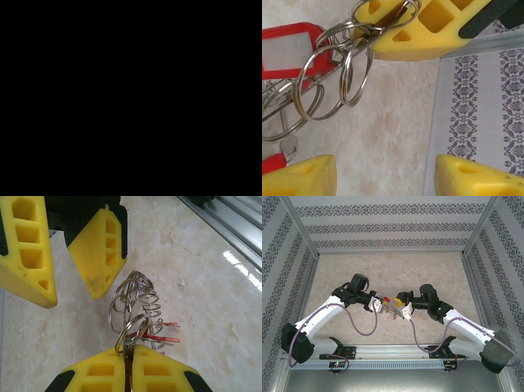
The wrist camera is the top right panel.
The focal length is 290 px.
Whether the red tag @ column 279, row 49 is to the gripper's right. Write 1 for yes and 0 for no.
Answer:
0
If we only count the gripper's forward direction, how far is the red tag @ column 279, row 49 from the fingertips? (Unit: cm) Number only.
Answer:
4.0
